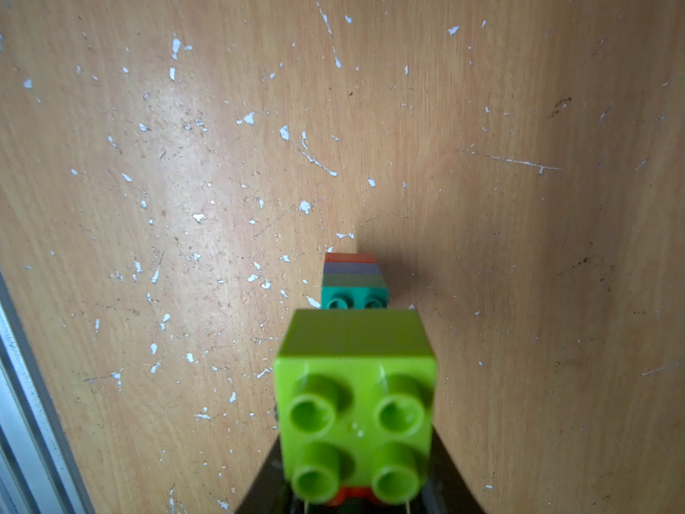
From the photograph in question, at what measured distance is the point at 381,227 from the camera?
22.4cm

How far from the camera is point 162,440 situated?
0.878ft

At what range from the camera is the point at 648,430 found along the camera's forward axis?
0.931 feet

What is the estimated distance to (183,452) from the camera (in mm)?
271

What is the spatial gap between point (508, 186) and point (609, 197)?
0.085 m

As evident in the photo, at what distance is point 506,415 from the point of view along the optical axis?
0.893ft

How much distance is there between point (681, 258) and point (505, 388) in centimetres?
18.0

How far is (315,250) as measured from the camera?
0.227 metres

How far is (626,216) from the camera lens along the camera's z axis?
0.749 feet

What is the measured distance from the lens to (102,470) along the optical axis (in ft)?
0.900

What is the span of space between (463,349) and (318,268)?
0.145 m

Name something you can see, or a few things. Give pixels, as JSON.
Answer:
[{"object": "lime brick", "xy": [353, 391]}]

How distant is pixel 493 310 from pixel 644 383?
176mm

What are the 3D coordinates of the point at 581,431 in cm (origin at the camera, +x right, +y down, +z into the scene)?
(23.6, 16.1, 28.0)

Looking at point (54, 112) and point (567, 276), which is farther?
point (567, 276)

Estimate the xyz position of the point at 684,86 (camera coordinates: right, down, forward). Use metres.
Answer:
(0.252, -0.117, 0.206)

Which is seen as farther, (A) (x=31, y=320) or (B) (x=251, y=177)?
(A) (x=31, y=320)

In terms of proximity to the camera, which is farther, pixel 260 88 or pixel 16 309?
pixel 16 309
